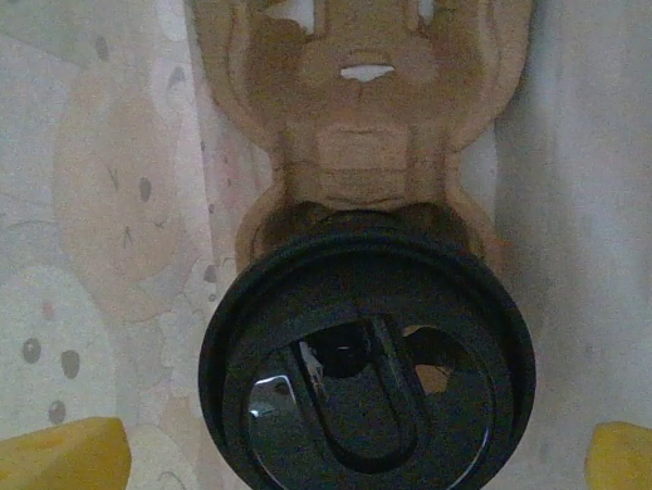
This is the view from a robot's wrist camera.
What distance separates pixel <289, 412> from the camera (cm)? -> About 11.9 centimeters
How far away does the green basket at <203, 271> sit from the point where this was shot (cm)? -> I don't see a green basket.
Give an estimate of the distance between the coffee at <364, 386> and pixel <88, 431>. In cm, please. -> About 5.9 centimeters
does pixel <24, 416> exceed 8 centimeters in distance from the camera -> Yep
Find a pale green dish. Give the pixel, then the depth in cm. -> This photo doesn't show any pale green dish.
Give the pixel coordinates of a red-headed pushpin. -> I don't see a red-headed pushpin.
